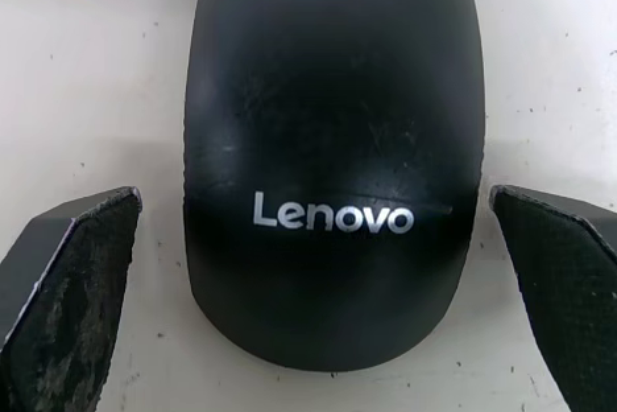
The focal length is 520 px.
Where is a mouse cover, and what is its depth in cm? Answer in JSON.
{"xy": [331, 111], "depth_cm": 8.7}
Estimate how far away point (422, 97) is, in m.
0.09
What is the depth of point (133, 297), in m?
0.10
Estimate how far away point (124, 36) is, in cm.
12.2
